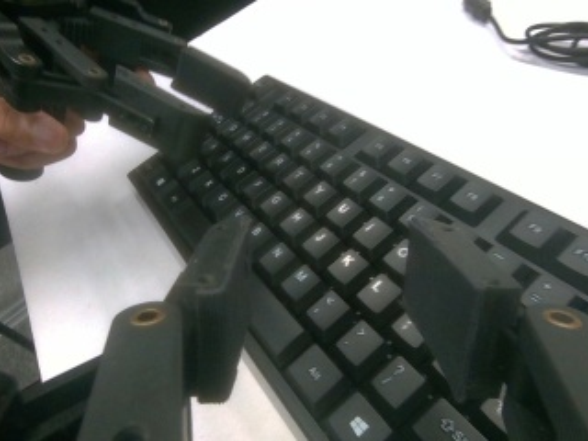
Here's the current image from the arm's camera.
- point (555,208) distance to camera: 7in
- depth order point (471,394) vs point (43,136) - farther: point (43,136)
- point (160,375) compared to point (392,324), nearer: point (160,375)
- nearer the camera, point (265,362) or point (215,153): point (265,362)
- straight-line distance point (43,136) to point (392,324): 8in
